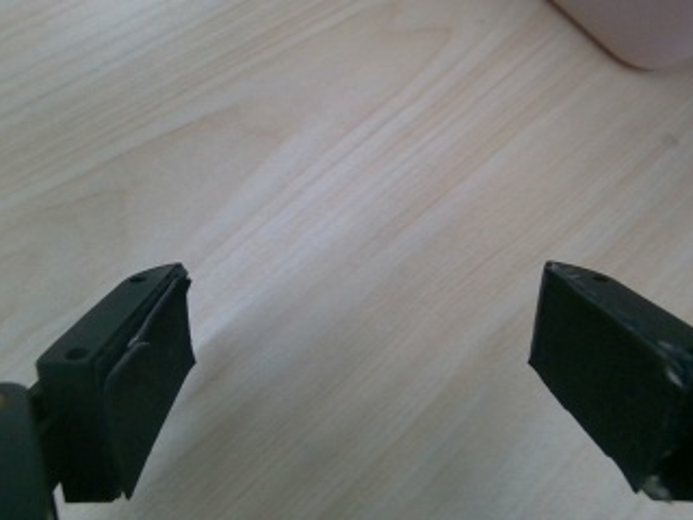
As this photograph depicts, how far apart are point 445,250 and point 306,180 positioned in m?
0.05

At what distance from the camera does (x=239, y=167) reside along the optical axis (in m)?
0.15

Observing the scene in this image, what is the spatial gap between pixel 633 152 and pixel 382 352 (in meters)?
0.12

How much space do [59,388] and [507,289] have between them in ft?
0.43

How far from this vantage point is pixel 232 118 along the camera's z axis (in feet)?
0.51

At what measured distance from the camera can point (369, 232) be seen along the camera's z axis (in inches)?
6.02

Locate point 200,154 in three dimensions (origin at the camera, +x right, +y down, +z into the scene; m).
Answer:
(-0.048, -0.034, 0.150)

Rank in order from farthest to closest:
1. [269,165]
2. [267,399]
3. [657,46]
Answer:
[657,46]
[269,165]
[267,399]

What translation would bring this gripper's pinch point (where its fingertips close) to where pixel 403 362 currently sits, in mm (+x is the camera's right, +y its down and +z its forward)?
(15, 23, 28)

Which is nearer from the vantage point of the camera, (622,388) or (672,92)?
(622,388)

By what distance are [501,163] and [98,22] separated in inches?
5.85

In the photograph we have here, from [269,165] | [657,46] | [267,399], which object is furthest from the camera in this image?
[657,46]

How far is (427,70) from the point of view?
0.569ft

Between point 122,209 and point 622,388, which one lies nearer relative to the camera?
point 622,388

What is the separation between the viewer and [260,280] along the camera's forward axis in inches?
5.57

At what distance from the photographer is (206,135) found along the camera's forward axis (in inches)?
5.99

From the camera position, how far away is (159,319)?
81 mm

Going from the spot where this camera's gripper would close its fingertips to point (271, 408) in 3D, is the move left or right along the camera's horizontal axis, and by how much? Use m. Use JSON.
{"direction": "left", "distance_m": 0.023}

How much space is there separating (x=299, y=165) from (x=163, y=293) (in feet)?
0.27

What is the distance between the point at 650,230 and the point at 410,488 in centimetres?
12.4

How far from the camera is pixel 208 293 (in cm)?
13.7

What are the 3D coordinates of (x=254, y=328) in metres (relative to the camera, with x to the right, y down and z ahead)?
(-0.027, 0.020, 0.137)

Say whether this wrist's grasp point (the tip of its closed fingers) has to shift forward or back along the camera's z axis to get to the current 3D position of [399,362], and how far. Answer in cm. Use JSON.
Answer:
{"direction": "forward", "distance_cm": 2.8}

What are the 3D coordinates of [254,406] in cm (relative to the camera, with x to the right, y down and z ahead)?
(-2.6, 4.1, 13.1)

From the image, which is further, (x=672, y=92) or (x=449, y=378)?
(x=672, y=92)

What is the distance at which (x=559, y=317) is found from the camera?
0.09m

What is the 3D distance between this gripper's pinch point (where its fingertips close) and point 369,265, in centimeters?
3.6
